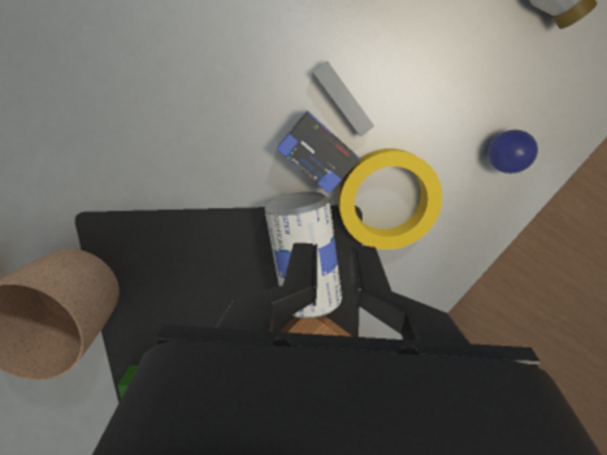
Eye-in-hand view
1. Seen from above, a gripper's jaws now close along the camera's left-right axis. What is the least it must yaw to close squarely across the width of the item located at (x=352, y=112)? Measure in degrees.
37
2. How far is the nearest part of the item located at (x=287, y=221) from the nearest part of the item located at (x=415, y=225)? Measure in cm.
1.2
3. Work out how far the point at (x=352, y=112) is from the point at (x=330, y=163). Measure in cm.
5.4
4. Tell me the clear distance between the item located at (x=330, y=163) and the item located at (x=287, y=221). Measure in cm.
0.4
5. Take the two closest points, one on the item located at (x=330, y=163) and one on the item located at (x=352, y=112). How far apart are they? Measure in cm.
1.6
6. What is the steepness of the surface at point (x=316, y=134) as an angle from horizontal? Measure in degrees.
0
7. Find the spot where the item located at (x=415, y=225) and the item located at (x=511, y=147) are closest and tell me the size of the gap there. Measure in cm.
5.3
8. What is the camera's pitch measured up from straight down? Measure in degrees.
20
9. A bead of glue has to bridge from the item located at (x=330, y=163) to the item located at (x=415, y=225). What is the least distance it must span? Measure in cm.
0.5
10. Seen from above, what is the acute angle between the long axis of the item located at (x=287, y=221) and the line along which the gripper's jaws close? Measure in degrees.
79
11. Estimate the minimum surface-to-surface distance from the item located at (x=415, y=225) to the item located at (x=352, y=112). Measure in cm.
2.1
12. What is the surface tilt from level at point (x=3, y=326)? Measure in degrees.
87
